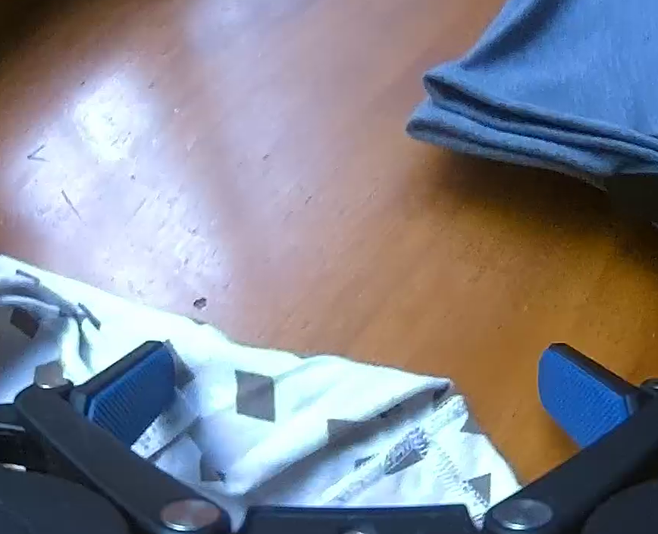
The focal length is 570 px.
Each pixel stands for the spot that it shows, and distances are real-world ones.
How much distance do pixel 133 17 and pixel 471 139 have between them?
168mm

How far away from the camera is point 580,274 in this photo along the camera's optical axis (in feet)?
0.57

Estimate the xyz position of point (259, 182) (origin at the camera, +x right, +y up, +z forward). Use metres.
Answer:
(-0.024, 0.029, 0.196)

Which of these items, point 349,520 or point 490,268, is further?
point 490,268

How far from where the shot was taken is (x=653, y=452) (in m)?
0.07

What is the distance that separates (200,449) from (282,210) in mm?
83

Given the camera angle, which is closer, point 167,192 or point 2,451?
point 2,451

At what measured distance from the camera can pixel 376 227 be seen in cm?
18.6

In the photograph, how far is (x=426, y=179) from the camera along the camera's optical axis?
192mm

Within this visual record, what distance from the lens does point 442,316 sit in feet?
0.57

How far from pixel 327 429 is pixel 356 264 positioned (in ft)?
0.18

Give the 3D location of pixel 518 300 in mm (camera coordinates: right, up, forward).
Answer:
(59, -11, 173)

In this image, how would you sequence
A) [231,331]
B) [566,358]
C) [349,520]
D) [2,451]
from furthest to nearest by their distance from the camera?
[231,331] > [566,358] > [2,451] > [349,520]

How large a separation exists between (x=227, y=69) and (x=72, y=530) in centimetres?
19.6

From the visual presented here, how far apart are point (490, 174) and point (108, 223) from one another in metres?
0.14

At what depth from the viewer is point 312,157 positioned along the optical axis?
0.653ft

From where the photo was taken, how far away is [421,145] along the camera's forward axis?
19.8 centimetres

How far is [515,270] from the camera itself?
17.7cm

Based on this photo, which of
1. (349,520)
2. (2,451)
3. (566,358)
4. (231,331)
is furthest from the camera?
(231,331)

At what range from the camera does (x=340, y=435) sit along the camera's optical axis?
150 mm

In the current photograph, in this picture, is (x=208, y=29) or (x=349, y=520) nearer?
(x=349, y=520)

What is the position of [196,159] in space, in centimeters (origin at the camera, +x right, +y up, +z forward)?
(-4.8, 3.9, 20.1)

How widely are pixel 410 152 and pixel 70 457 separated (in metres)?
0.15
